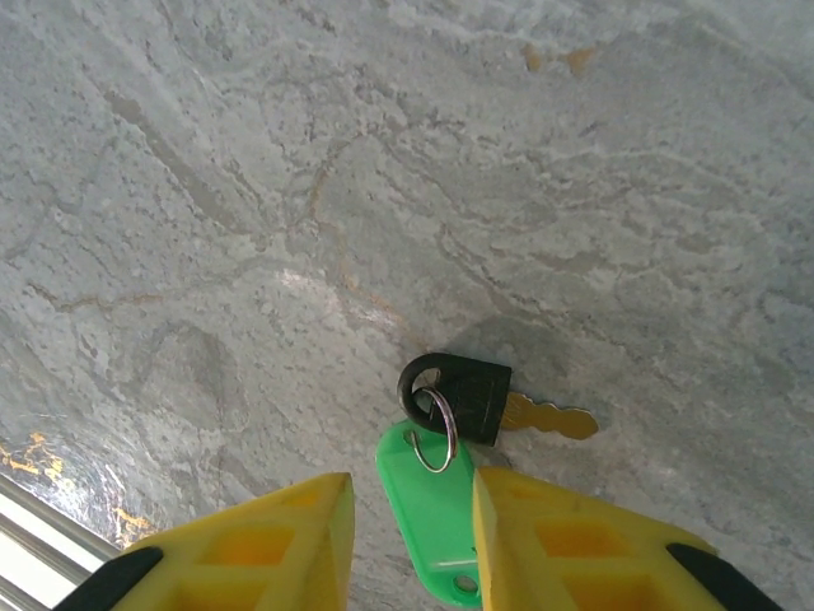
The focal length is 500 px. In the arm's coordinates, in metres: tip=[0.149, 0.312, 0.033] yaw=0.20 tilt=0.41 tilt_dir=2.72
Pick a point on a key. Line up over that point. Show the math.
Key: at (473, 399)
Spot straight below the gripper: (438, 454)
Error right in the picture ≈ 0.008 m
Error up in the picture ≈ 0.014 m
Picture right, in the arm's axes = (cos(yaw), sin(yaw)) = (cos(0.20), sin(0.20)) = (0.980, 0.199)
Picture up, in the arm's axes = (-sin(yaw), cos(yaw)) = (-0.199, 0.980)
Move = error right × picture right + error up × picture up = 0.008 × (0.980, 0.199) + 0.014 × (-0.199, 0.980) = (0.005, 0.015) m
New position = tip + move = (0.149, 0.312) + (0.005, 0.015) = (0.154, 0.327) m
Length of the move = √(0.005² + 0.015²) = 0.016 m
Lined up before the move (within 0.02 m)? 0.016 < 0.02, so yes
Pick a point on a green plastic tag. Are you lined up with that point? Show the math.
Green plastic tag: at (433, 522)
Spot straight below the gripper: (438, 454)
Error right in the picture ≈ -0.002 m
Error up in the picture ≈ -0.018 m
Picture right, in the arm's axes = (cos(yaw), sin(yaw)) = (cos(0.20), sin(0.20)) = (0.980, 0.199)
Picture up, in the arm's axes = (-sin(yaw), cos(yaw)) = (-0.199, 0.980)
Move = error right × picture right + error up × picture up = -0.002 × (0.980, 0.199) + (-0.018) × (-0.199, 0.980) = (0.002, -0.018) m
New position = tip + move = (0.149, 0.312) + (0.002, -0.018) = (0.151, 0.294) m
Length of the move = √(0.002² + (-0.018)²) = 0.018 m
Lined up (within 0.02 m)? 0.018 < 0.02, so yes
